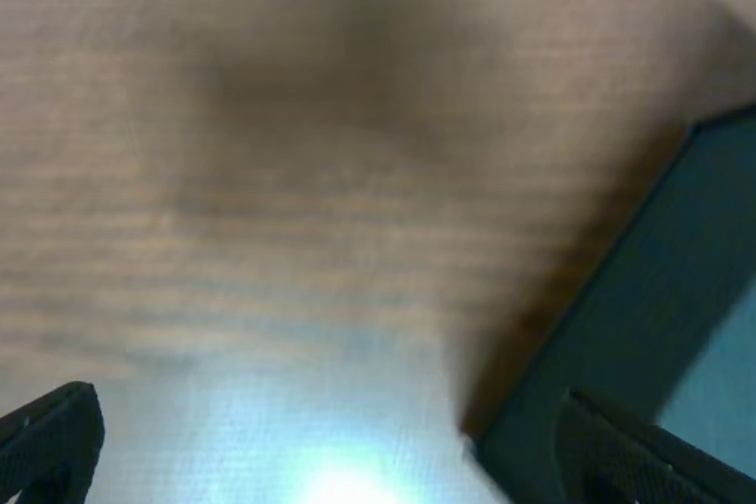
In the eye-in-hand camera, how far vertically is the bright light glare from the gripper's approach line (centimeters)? down: 12.0
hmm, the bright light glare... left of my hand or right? right
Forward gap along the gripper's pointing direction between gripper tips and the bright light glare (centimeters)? 7.4
